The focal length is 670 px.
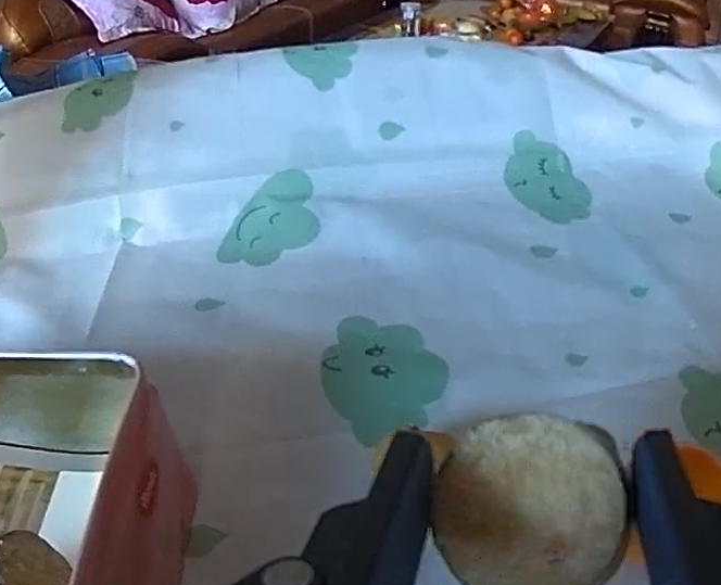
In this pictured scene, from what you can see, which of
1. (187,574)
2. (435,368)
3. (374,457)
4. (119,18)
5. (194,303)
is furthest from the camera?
(119,18)

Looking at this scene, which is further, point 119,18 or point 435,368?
point 119,18

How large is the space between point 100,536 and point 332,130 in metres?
0.26

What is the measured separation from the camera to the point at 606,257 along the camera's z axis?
11.27 inches

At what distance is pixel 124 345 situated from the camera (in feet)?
0.84

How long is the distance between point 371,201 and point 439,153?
0.05 meters

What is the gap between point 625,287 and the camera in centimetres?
26.7

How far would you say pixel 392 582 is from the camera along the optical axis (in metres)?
0.09

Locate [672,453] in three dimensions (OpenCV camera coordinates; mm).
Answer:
(51, 28, 100)

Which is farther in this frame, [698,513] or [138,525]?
[138,525]

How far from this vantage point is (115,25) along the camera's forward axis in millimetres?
2052

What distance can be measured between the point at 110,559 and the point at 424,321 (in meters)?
0.16

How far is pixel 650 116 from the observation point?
353mm

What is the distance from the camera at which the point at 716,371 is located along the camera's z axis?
21.7cm

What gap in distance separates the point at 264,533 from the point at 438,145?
236 millimetres

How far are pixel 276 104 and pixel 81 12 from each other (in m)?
2.24

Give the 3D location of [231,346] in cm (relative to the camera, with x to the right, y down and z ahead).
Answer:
(-5.0, 2.1, 25.4)

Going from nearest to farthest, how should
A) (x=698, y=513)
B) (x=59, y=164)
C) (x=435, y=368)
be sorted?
1. (x=698, y=513)
2. (x=435, y=368)
3. (x=59, y=164)

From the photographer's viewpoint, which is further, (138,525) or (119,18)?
(119,18)

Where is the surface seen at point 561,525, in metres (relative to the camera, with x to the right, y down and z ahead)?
(0.032, 0.040, 0.103)

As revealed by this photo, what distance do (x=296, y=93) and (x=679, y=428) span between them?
0.859 feet

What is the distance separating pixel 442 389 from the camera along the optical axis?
8.81 inches

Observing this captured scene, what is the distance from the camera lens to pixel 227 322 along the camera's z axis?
267 mm
